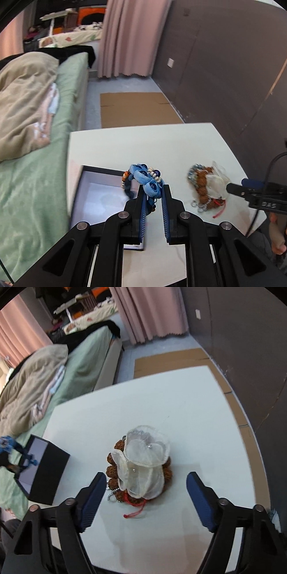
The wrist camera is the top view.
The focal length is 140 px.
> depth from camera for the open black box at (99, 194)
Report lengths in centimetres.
22.4 cm.
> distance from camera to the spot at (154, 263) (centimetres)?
I'd say 15.4 cm.
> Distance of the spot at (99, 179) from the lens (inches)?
It's about 8.8 in away.
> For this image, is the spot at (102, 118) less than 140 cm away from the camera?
yes
